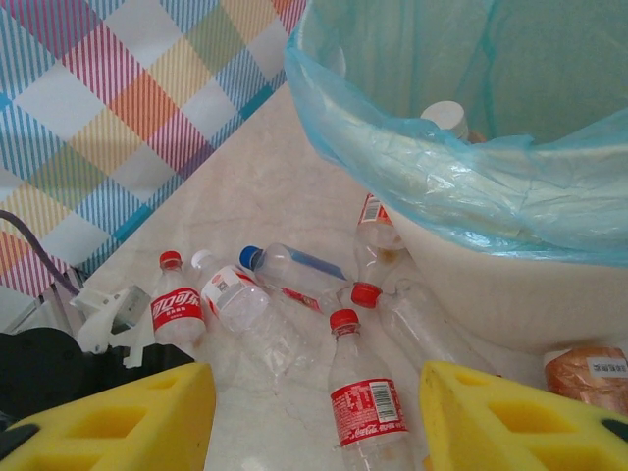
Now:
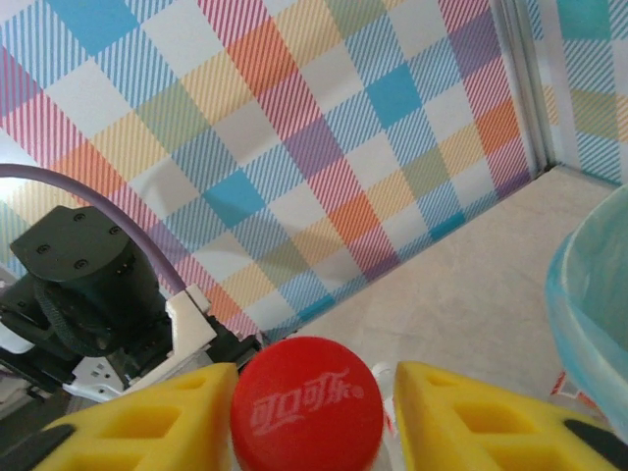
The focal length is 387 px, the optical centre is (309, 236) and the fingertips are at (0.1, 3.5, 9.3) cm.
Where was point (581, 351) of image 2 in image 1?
[315, 108]
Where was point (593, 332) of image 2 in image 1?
[319, 74]
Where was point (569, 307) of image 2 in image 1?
[302, 64]
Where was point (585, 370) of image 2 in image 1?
[320, 128]
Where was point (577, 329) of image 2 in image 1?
[310, 83]
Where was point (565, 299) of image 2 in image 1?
[299, 58]
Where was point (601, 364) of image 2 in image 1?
[328, 106]
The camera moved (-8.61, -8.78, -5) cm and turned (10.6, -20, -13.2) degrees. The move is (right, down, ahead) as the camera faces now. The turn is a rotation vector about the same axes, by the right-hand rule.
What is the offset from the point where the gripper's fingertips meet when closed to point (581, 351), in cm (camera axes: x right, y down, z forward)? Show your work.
Match in image 1: (315, 108)
Lens distortion: small
With the camera's turn undone = (315, 108) rotated by (-10.6, 20, 13.2) degrees = (475, 198)
Disparity in y = 198 - 351 = -153 px
Pixels from centre = 198 - 236 = -38 px
Depth = (focal length × move down - pixels from centre × move ahead) / disparity = (387 × (-8.78) - (-38) × (-5)) / (-153) = (-3397.86 - 190) / (-153) = -3587.86 / (-153) = 23.5 cm
Right of the camera ≈ 16.7 cm
Down from the camera ≈ 7.1 cm
From the fingertips = (right, down, depth) - fingertips = (16.7, 7.1, 23.5) - (0.1, 3.5, 9.3) = (16.6, 3.6, 14.2) cm
Between the fingers? no
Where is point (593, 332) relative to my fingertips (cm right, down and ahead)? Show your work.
Match in image 1: (319, 74)
Lens distortion: small
With the camera's turn undone = (319, 74) rotated by (-10.6, 20, 13.2) degrees = (487, 165)
Disparity in y = 165 - 332 = -167 px
Pixels from centre = 165 - 236 = -71 px
Depth = (focal length × move down - pixels from centre × move ahead) / disparity = (387 × (-8.78) - (-71) × (-5)) / (-167) = (-3397.86 - 355) / (-167) = -3752.86 / (-167) = 22.5 cm
Right of the camera ≈ 16.7 cm
Down from the camera ≈ 5.6 cm
From the fingertips = (right, down, depth) - fingertips = (16.7, 5.6, 22.5) - (0.1, 3.5, 9.3) = (16.6, 2.1, 13.2) cm
Between the fingers? no
